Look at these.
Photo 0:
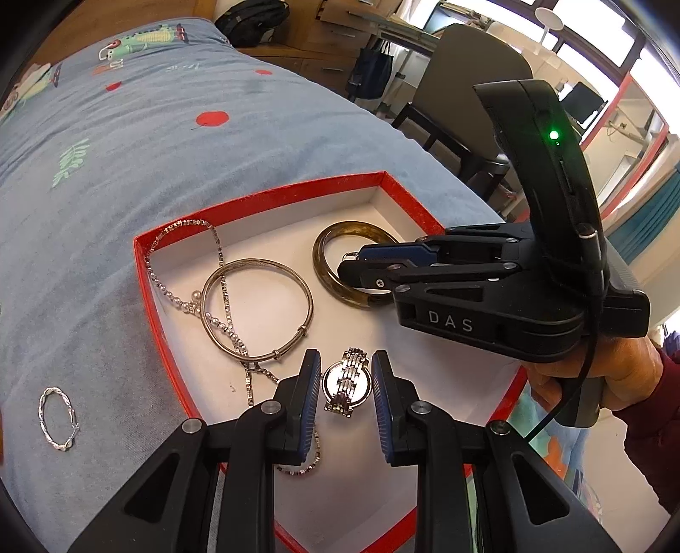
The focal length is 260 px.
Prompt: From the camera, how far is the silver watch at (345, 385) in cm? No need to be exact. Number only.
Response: 12

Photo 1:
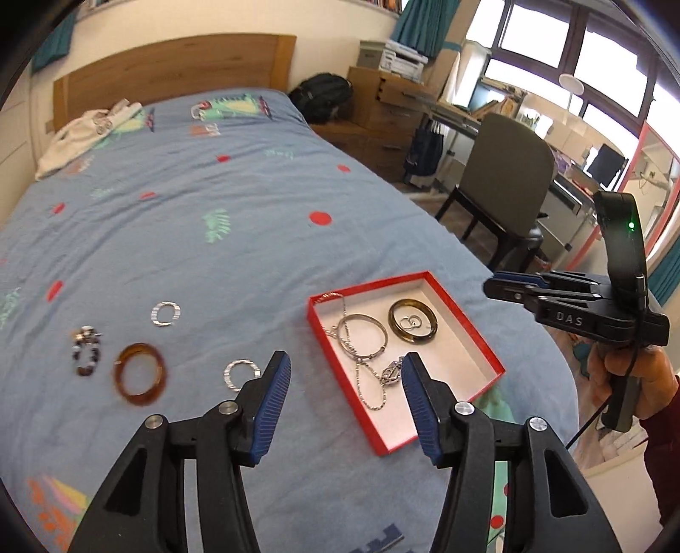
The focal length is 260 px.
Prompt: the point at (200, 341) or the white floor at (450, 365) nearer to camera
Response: point at (200, 341)

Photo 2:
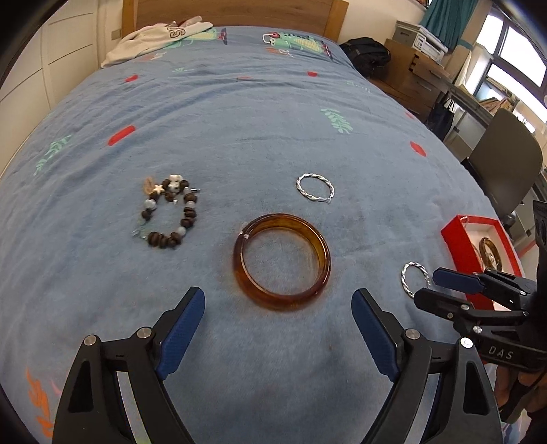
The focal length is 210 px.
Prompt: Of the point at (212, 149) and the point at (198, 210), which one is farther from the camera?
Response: point at (212, 149)

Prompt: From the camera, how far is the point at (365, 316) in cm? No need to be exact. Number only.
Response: 9

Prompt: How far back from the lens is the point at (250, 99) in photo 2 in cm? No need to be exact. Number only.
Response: 31

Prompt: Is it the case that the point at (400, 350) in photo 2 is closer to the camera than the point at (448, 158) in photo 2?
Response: yes

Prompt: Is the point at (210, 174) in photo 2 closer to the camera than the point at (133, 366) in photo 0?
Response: no

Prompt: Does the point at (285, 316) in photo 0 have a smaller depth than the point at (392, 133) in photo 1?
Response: yes

